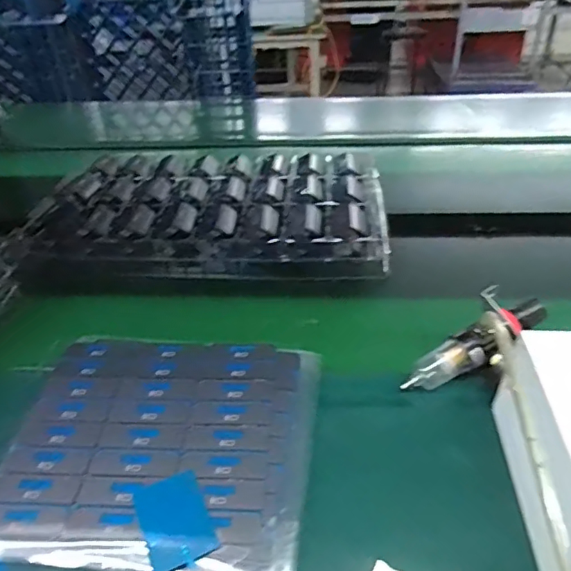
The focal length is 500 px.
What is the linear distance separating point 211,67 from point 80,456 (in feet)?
4.042

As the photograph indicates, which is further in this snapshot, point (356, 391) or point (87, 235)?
point (87, 235)

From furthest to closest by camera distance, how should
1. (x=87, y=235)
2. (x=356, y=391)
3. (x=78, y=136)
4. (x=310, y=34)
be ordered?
(x=310, y=34) > (x=78, y=136) > (x=87, y=235) > (x=356, y=391)

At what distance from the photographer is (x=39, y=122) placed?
1281 mm

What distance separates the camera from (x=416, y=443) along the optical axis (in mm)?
446

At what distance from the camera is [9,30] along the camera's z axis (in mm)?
1405

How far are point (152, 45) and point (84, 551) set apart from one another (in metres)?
1.475

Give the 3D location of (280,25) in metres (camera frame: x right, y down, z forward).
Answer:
(-0.025, -1.247, 2.493)

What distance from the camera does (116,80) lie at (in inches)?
59.91

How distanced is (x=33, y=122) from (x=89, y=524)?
1168 millimetres

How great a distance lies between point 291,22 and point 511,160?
6.416 feet

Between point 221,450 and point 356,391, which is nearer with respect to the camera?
point 221,450

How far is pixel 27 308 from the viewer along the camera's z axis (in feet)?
2.023

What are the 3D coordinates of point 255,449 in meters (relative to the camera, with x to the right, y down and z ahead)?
(-0.026, 0.139, 0.421)

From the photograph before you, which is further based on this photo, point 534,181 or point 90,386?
point 534,181

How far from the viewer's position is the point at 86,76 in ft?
4.843

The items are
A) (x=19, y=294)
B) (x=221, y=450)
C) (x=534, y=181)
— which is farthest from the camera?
(x=534, y=181)

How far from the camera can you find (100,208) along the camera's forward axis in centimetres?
72.5

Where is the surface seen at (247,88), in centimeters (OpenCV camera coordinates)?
(-10.5, -54.8, 143.3)

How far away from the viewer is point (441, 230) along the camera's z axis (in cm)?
73.2

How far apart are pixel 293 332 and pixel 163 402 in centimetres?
16.7

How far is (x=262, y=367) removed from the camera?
0.495 metres

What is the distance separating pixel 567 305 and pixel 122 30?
138.1 cm
